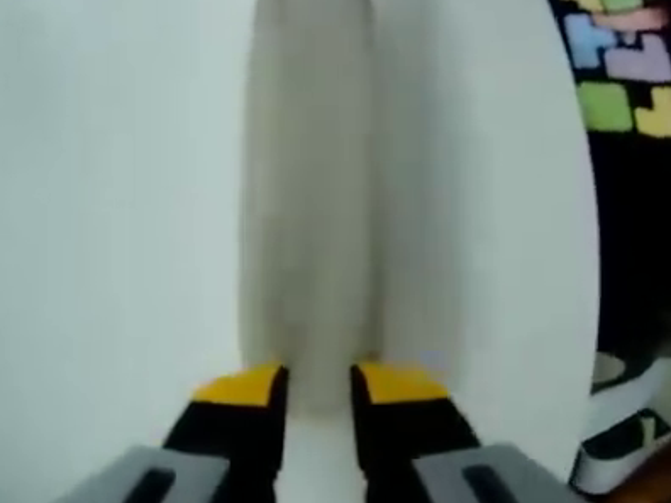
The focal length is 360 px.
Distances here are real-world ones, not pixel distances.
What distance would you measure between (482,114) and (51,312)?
0.255 metres

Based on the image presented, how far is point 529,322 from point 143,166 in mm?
206

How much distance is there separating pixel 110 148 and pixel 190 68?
0.198 ft

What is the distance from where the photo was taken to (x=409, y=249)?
0.154m

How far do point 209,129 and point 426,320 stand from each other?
0.135m

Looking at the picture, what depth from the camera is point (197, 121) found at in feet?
0.508

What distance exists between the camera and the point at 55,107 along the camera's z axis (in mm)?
154

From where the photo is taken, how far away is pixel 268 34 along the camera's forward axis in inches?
5.09

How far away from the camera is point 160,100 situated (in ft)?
0.509

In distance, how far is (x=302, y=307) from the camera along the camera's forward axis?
4.61 inches

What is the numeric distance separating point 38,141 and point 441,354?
0.257 metres

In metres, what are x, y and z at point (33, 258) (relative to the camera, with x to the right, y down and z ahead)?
(-0.175, 0.010, 0.151)

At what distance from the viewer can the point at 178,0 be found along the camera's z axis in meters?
0.157

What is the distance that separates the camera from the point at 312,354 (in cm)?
12.0

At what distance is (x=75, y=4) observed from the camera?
0.157m

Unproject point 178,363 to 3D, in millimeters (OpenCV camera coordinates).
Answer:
(-73, 55, 151)

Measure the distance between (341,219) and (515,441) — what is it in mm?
151

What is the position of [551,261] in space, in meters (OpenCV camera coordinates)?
(0.109, 0.008, 0.155)
